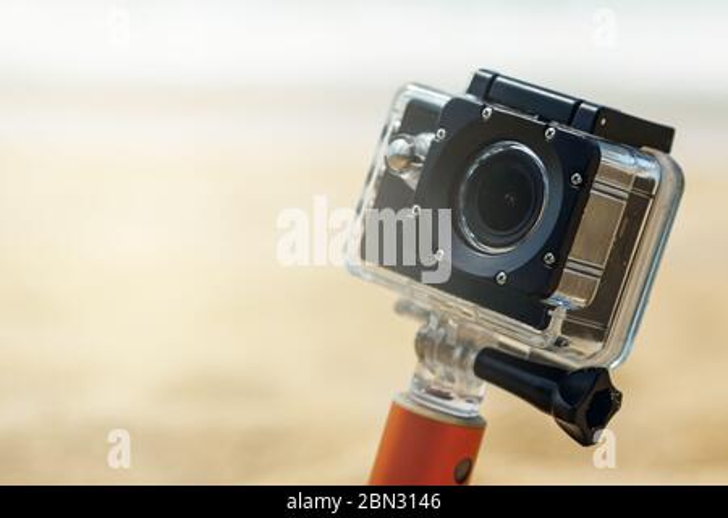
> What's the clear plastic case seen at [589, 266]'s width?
6.9 cm
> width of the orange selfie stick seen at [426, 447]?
2.5 cm
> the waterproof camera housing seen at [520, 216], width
6.9 cm
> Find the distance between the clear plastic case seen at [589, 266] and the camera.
45.6 cm
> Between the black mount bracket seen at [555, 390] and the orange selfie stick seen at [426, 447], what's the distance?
3.8 cm
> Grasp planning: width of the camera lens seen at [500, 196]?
2.6 cm
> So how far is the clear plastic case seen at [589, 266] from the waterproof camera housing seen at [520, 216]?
2.1 cm
